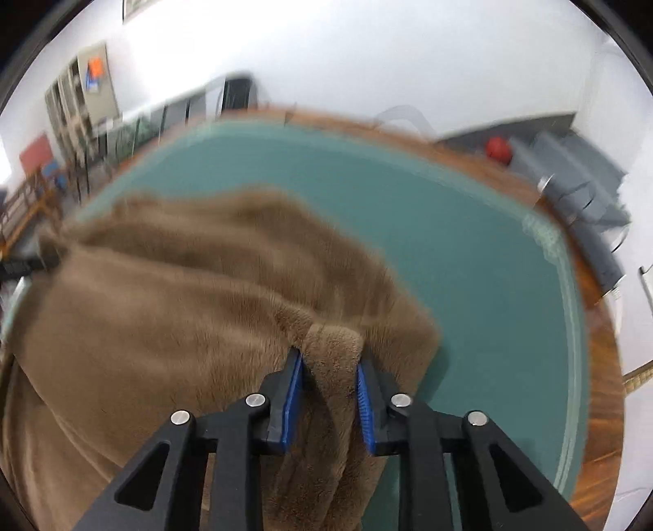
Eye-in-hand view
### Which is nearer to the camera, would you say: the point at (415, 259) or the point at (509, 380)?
point at (509, 380)

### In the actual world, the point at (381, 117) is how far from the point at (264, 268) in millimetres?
1574

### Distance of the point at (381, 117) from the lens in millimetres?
1278

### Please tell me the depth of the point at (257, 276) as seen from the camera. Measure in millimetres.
149

